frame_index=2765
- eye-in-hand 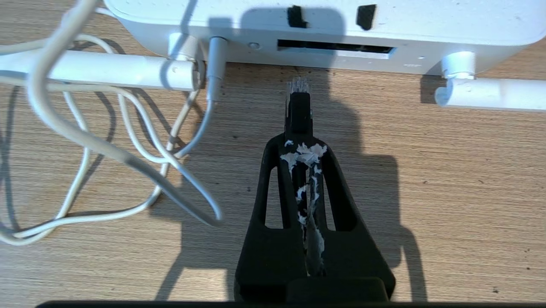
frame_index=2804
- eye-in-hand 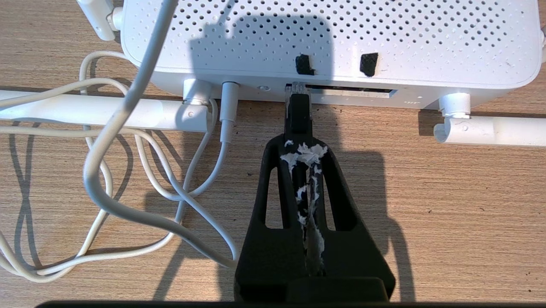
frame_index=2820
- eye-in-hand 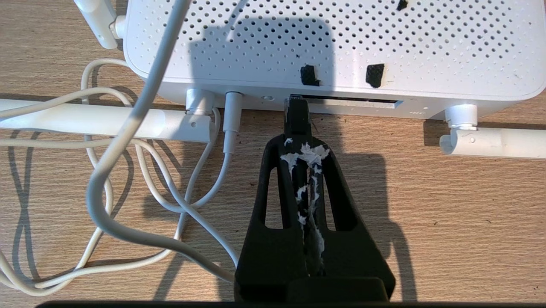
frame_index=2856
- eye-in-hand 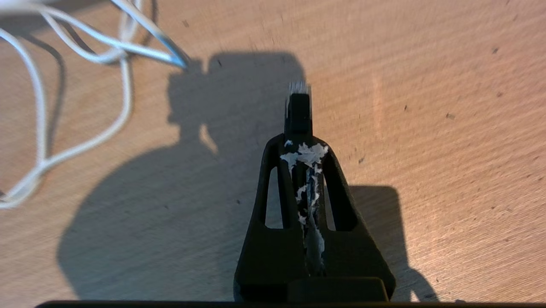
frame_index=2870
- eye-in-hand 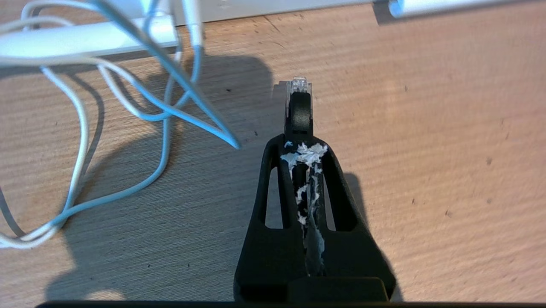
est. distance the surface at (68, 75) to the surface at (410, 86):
19.5 centimeters
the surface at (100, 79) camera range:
15.0 centimeters
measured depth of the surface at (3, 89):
14.6 centimeters
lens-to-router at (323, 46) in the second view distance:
13.0 centimeters
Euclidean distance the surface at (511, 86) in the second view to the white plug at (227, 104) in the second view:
13.5 centimeters
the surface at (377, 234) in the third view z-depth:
15.2 centimeters
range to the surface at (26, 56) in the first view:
12.9 centimeters
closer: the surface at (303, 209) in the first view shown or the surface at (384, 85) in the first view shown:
The surface at (303, 209) in the first view shown
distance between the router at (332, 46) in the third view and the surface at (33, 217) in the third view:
18.3 centimeters
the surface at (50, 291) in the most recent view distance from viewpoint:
13.0 centimeters
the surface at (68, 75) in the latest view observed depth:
15.0 centimeters
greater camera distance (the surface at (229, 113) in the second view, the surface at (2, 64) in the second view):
The surface at (2, 64) in the second view
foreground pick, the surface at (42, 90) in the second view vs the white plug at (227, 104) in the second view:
The white plug at (227, 104) in the second view
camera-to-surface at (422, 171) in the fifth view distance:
15.6 centimeters
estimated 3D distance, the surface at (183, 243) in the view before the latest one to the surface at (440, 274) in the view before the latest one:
13.4 centimeters
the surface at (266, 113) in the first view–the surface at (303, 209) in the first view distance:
6.9 centimeters
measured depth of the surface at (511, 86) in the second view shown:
13.1 centimeters
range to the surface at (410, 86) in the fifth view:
16.5 centimeters
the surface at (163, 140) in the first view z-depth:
15.0 centimeters
